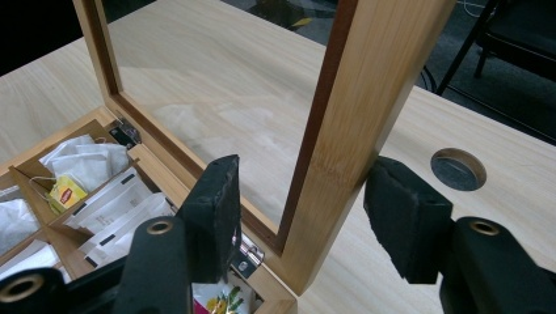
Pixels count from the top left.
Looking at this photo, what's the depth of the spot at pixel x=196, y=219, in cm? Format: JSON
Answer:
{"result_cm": 6.9}
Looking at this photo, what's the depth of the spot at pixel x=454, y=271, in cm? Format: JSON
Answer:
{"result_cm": 6.6}
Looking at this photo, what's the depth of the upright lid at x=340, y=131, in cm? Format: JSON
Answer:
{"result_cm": 7.7}
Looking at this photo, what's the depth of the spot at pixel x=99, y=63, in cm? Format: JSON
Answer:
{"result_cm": 21.5}
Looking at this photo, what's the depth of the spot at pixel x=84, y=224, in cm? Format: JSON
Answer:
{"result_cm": 19.8}
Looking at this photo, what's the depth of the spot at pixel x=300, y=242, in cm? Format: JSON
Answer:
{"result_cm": 13.1}
